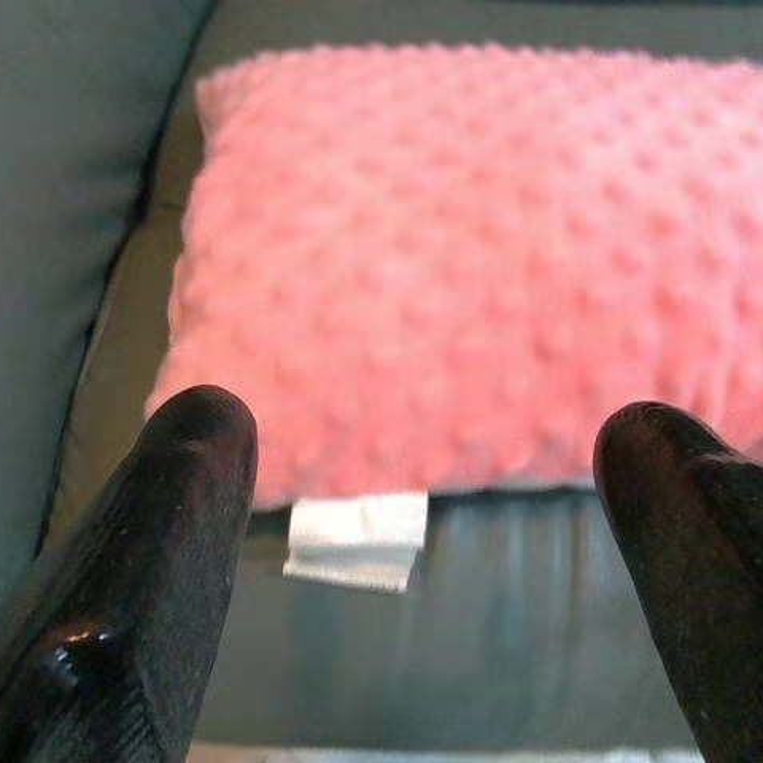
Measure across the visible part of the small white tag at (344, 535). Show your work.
Real size ≈ 4.5 cm
Opposite edges: (288, 530), (423, 544)
Size in the image = √((423 − 288)² + (544 − 530)²) = 136 px
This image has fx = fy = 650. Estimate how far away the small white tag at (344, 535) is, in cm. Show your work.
Depth = focal length × real size ÷ size in the image = 650 × 4.5 ÷ 136 = 21.5 cm
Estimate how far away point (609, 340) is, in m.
0.21
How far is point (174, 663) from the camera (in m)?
0.07
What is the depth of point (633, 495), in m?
0.09
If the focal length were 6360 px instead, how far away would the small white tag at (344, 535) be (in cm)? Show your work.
Depth = focal length × real size ÷ size in the image = 6360 × 4.5 ÷ 136 = 210.4 cm
